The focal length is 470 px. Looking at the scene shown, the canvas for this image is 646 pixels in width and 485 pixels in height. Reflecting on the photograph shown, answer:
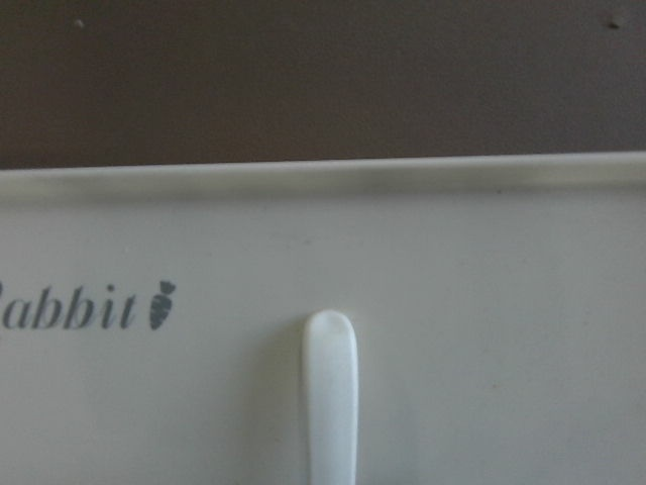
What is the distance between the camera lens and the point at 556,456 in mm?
152

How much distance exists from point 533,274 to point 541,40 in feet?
0.241

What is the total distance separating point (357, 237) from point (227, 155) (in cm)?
5.1

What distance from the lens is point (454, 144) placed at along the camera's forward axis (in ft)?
0.492

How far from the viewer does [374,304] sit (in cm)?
15.3

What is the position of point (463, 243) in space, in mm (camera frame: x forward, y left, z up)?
(150, -45, -1)

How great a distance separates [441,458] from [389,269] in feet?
0.214

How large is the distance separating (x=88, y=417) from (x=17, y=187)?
0.268 feet

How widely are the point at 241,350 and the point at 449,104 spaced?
10.5 cm

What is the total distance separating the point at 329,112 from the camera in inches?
5.97

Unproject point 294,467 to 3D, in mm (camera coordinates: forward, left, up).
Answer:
(158, 10, -76)

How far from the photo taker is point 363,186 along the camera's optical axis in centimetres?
15.0

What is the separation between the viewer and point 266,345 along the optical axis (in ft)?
0.511

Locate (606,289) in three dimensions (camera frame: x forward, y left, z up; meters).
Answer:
(0.149, -0.090, -0.015)

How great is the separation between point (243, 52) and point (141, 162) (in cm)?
5.0

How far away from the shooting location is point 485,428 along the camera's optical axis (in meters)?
0.153

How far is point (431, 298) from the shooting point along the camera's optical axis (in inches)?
5.98

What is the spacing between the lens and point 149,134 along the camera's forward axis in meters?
0.156
